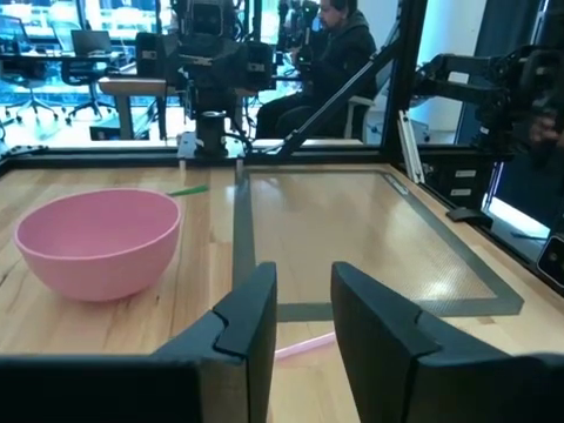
sideways + vertical offset from gripper axis to the pink straw at pixel (x=324, y=340)
I need it in cm. Answer: Shift 3.7 cm right and 16.6 cm down.
The pink bowl at pixel (x=95, y=240): how far in front of the fingers, along the direction the hand points in cm? Answer: About 30.0 cm.
quick check: the pink bowl at pixel (x=95, y=240) left or right of the tool tip Answer: Going by the photo, left.
remaining TCP advance to the pink straw at pixel (x=324, y=340) in cm? Answer: Estimated 18.5 cm.
